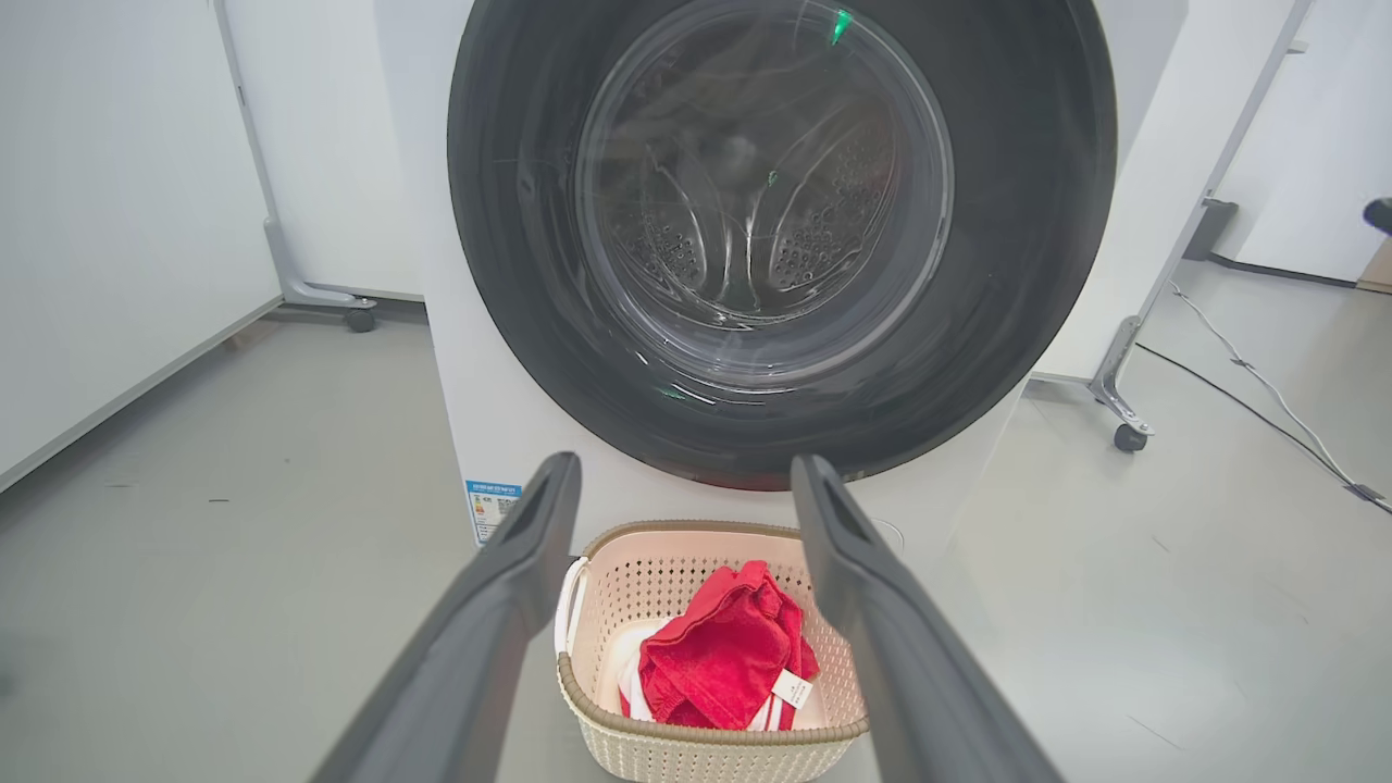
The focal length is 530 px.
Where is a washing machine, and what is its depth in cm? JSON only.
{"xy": [761, 197], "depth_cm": 45.2}
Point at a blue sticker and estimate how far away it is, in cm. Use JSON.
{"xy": [491, 496], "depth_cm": 61.1}
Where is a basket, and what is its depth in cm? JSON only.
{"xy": [635, 578], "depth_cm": 58.1}
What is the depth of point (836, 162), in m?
0.424
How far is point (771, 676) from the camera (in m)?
0.476
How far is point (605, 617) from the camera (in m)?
0.572
